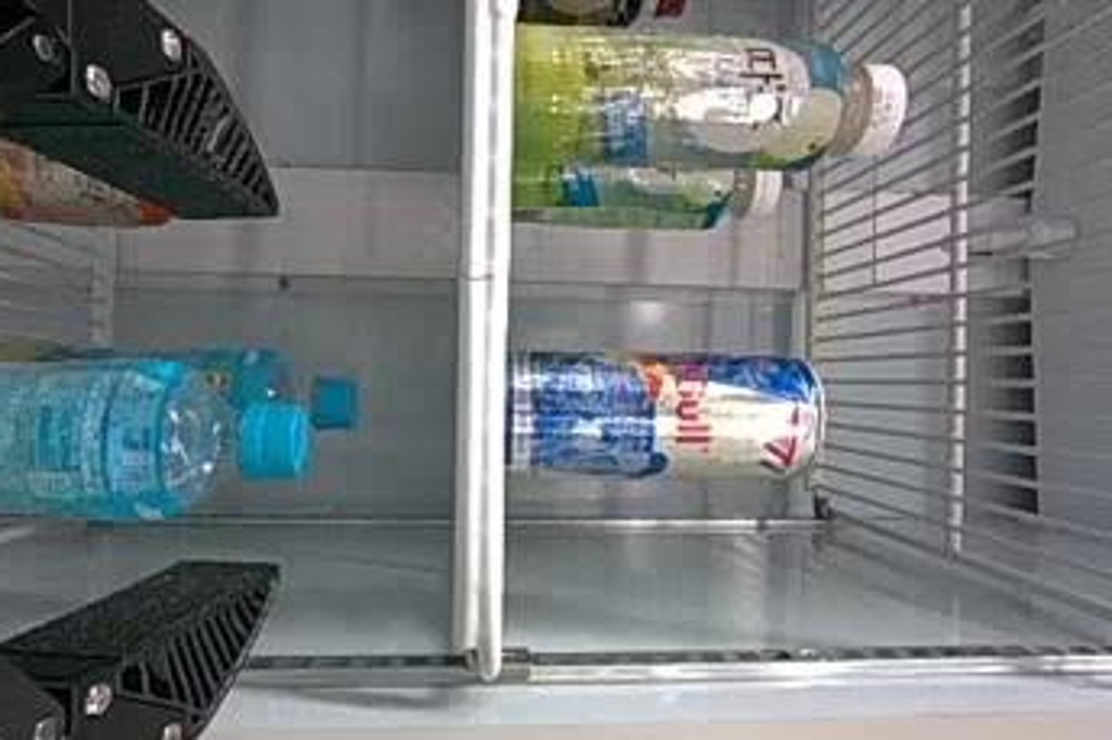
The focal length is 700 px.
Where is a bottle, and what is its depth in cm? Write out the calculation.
Position in the image: (98, 441)
Edge pixels: (124, 363), (124, 518)
Size in pixels = 518 − 363 = 155 px
True size ≈ 5.9 cm
Depth = focal length × true size / size in pixels = 700 × 5.9 / 155 = 26.6 cm
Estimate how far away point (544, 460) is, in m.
0.273
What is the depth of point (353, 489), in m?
0.552
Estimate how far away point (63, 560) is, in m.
0.403
